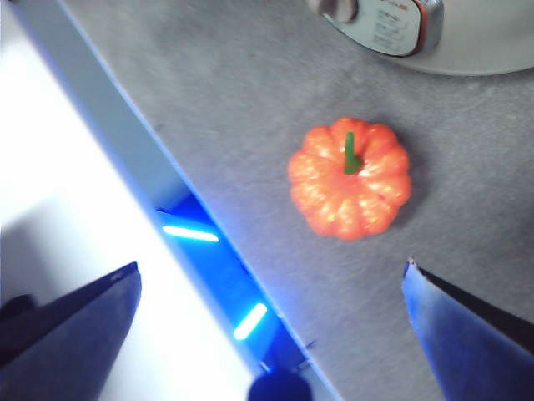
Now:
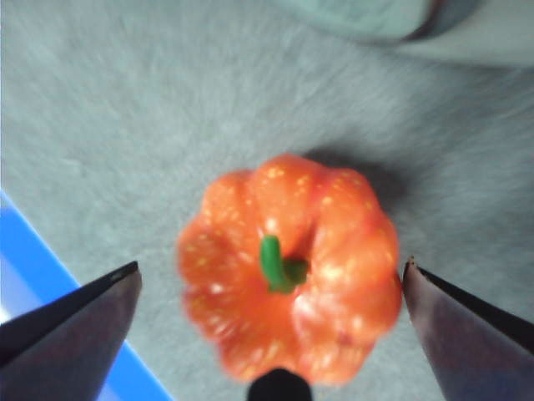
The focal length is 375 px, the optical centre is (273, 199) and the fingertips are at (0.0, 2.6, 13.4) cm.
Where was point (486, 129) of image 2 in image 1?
[455, 116]
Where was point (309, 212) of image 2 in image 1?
[363, 137]
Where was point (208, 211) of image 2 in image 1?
[308, 142]
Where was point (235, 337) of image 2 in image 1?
[320, 197]
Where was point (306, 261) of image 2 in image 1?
[361, 159]
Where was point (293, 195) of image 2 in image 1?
[355, 128]
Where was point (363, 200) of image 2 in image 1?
[387, 134]
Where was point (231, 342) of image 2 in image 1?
[318, 199]
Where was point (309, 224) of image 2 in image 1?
[363, 142]
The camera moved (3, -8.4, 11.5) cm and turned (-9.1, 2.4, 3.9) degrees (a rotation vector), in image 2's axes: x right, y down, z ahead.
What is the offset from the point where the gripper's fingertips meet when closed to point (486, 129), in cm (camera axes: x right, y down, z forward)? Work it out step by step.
In image 1: (455, 116)
Lens distortion: small
Without the rotation = (455, 116) rotated by (9.1, -2.4, -3.9) degrees = (437, 41)
Disparity in y = 41 - 129 = -88 px
Pixels from centre = 41 - 199 = -158 px
Depth = (focal length * move down - pixels from centre * move ahead) / disparity = (375 * (-8.4) - (-158) * 11.5) / (-88) = (-3150 - (-1817)) / (-88) = -1333 / (-88) = 15.1 cm
Right of the camera = (x - centre x) * depth / focal length = (486 - 273) * 15.1 / 375 = 8.6 cm
Down from the camera = (y - centre y) * depth / focal length = (129 - 199) * 15.1 / 375 = -2.8 cm
Offset = (right, down, depth) - fingertips = (8.6, -2.8, 15.1) - (0.0, 2.6, 13.4) = (8.6, -5.4, 1.7) cm
Is that point where the fingertips would close? no
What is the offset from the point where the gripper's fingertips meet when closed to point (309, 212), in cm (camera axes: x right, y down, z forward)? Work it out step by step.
In image 1: (363, 137)
Lens distortion: small
Without the rotation = (363, 137) rotated by (9.1, -2.4, -3.9) degrees = (343, 69)
Disparity in y = 69 - 212 = -143 px
Pixels from centre = 69 - 199 = -130 px
Depth = (focal length * move down - pixels from centre * move ahead) / disparity = (375 * (-8.4) - (-130) * 11.5) / (-143) = (-3150 - (-1495)) / (-143) = -1655 / (-143) = 11.6 cm
Right of the camera = (x - centre x) * depth / focal length = (309 - 273) * 11.6 / 375 = 1.1 cm
Down from the camera = (y - centre y) * depth / focal length = (212 - 199) * 11.6 / 375 = 0.4 cm
Offset = (right, down, depth) - fingertips = (1.1, 0.4, 11.6) - (0.0, 2.6, 13.4) = (1.1, -2.2, -1.8) cm
Is that point where the fingertips would close? no
